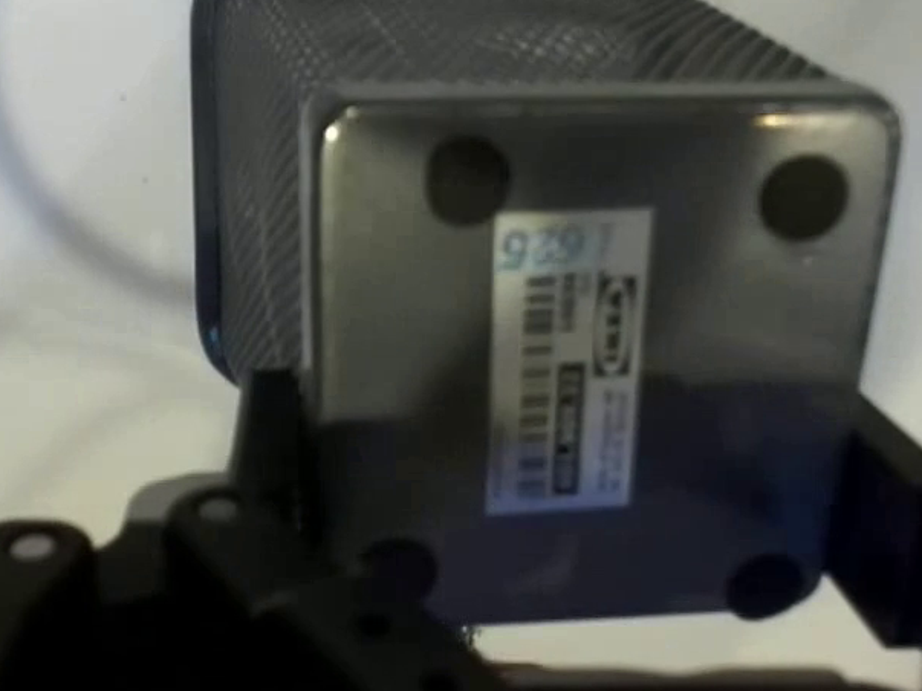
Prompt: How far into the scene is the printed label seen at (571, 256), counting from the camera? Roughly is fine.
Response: about 13 centimeters

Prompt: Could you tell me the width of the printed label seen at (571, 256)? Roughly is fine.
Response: about 2 centimeters

